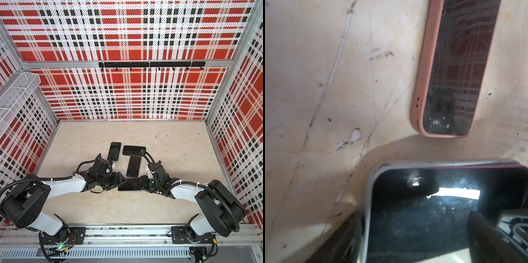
- to reach the pink case near [450, 70] the gripper should move how much each direction in its frame
Options: right 3 cm, then down 8 cm, then forward 6 cm | right 3 cm, then up 8 cm, then forward 6 cm | left 3 cm, then down 8 cm, then forward 6 cm | left 3 cm, then up 8 cm, then forward 6 cm
- right 3 cm, then up 8 cm, then forward 6 cm
